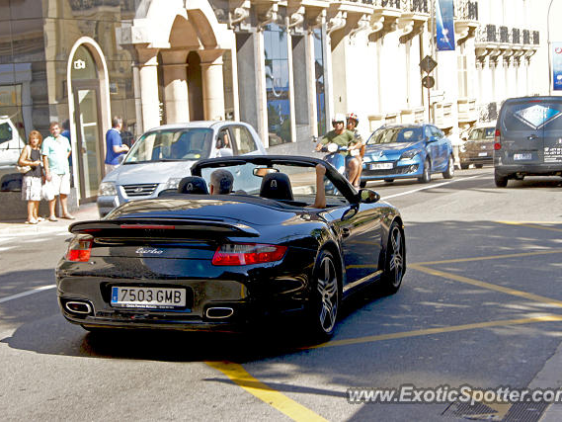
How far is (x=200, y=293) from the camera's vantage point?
6858 mm

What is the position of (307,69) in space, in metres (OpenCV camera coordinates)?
(0.93, -4.90, 37.51)

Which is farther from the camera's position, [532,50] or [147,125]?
[532,50]

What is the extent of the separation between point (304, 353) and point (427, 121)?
4288 cm

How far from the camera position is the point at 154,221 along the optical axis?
7000mm

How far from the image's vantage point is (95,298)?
7.14 metres

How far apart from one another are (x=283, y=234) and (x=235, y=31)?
2610 centimetres

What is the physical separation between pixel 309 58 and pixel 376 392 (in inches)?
1259

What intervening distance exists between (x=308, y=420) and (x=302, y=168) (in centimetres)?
355

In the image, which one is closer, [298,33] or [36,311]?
[36,311]

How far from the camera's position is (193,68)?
105 feet

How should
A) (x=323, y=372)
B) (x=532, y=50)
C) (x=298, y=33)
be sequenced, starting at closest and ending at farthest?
(x=323, y=372)
(x=298, y=33)
(x=532, y=50)

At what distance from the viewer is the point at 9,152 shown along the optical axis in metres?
21.4

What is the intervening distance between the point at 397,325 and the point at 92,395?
9.05ft

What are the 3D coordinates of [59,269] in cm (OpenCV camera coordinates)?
(-151, 40, 737)

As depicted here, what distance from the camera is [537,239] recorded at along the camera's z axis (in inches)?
530

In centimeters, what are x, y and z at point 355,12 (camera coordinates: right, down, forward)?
(276, -740, 4028)

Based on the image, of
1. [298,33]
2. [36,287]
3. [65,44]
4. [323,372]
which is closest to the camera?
[323,372]

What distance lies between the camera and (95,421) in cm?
570

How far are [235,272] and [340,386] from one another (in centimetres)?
102

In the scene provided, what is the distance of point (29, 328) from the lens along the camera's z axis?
852cm

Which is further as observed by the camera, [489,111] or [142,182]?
[489,111]

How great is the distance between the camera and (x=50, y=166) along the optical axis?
773 inches
